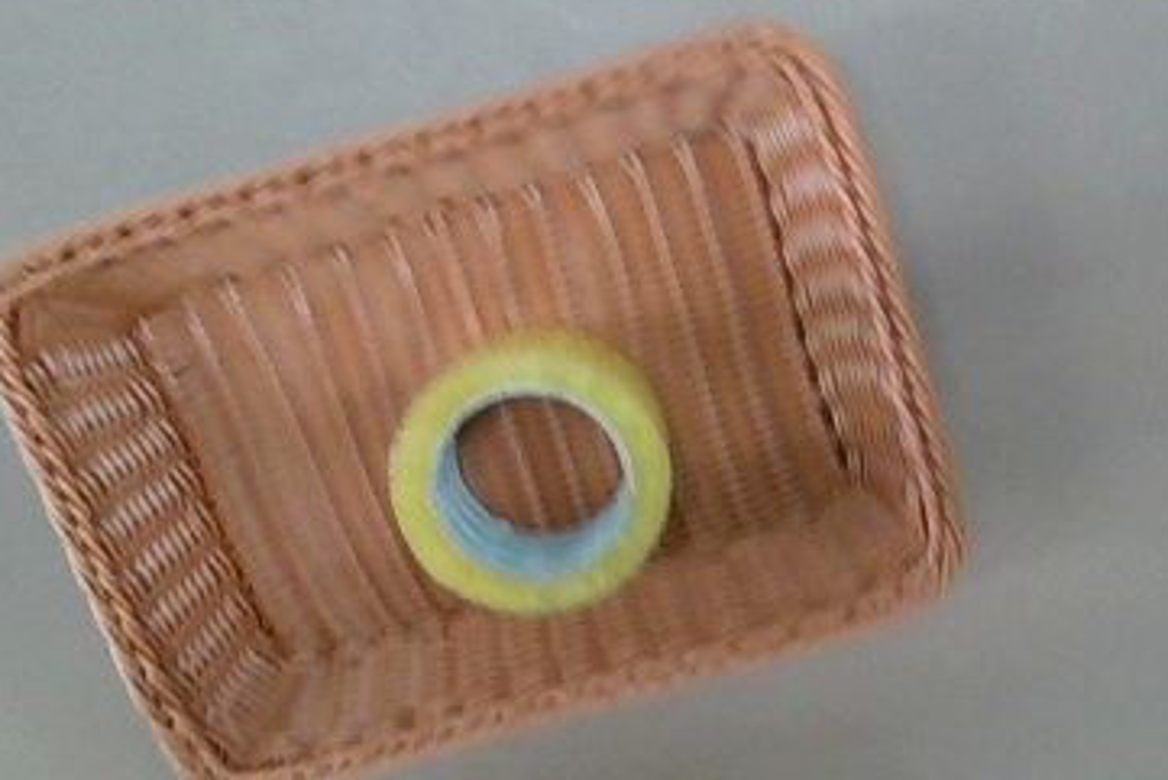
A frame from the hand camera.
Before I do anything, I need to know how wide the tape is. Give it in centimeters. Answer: About 11 cm across.
